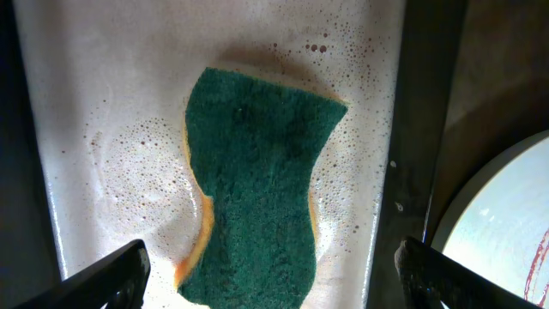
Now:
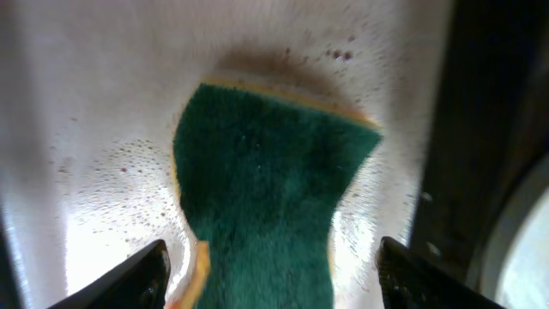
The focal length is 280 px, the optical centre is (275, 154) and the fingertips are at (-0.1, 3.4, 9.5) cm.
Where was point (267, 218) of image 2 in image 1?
[259, 177]
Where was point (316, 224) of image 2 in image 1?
[298, 180]
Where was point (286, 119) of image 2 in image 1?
[272, 94]
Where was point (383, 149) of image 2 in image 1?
[355, 125]
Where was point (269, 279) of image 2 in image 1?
[262, 230]
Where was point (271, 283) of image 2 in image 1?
[264, 234]
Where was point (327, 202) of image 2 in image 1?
[306, 162]
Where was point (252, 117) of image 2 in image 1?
[246, 93]
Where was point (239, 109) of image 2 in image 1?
[236, 87]
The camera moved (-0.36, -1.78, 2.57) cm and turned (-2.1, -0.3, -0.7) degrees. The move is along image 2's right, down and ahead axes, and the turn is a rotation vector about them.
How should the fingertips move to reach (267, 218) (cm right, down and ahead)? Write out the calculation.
In image 1: (259, 177)
Lens distortion: small
With the camera's turn undone = (259, 177) rotated by (2.1, 0.3, 0.7) degrees = (260, 167)
Shift in y = 167 − 218 = -51 px
Pixels from centre = 167 − 154 = 13 px
Depth = (focal length × move down − pixels from centre × move ahead) / shift = (280 × (-1.78) − 13 × 2.57) / (-51) = (-498.4 − 33.41) / (-51) = -531.81 / (-51) = 10.4 cm
Right of the camera = (x − centre x) × depth / focal length = (267 − 275) × 10.4 / 280 = -0.3 cm
Down from the camera = (y − centre y) × depth / focal length = (218 − 154) × 10.4 / 280 = 2.4 cm
From the fingertips = (right, down, depth) − fingertips = (-0.3, 2.4, 10.4) − (-0.1, 3.4, 9.5) = (-0.2, -1.0, 0.9) cm
Is that point where the fingertips would close? maybe
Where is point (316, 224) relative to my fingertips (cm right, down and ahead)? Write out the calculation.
In image 1: (298, 180)
Lens distortion: small
With the camera's turn undone = (298, 180) rotated by (2.1, 0.3, 0.7) degrees = (299, 170)
Shift in y = 170 − 224 = -54 px
Pixels from centre = 170 − 154 = 16 px
Depth = (focal length × move down − pixels from centre × move ahead) / shift = (280 × (-1.78) − 16 × 2.57) / (-54) = (-498.4 − 41.12) / (-54) = -539.52 / (-54) = 10.0 cm
Right of the camera = (x − centre x) × depth / focal length = (316 − 275) × 10.0 / 280 = 1.5 cm
Down from the camera = (y − centre y) × depth / focal length = (224 − 154) × 10.0 / 280 = 2.5 cm
From the fingertips = (right, down, depth) − fingertips = (1.5, 2.5, 10.0) − (-0.1, 3.4, 9.5) = (1.6, -0.9, 0.5) cm
Is that point where the fingertips would close? maybe
